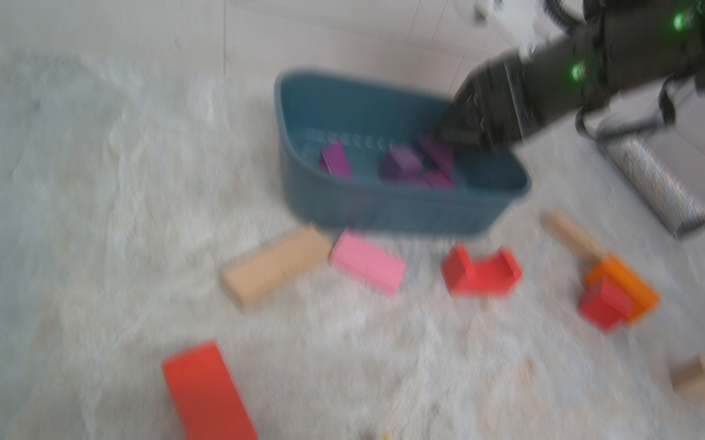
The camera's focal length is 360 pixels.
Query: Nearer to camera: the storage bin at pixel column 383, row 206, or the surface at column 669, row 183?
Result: storage bin at pixel column 383, row 206
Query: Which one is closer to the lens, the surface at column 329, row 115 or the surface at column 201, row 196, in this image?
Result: surface at column 201, row 196
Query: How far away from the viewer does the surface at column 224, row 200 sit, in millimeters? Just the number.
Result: 320
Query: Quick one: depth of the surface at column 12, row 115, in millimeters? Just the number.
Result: 325
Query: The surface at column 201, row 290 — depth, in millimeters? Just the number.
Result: 255
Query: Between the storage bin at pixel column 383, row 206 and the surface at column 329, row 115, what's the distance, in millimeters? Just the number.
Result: 153
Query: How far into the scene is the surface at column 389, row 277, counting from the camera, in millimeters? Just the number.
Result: 292
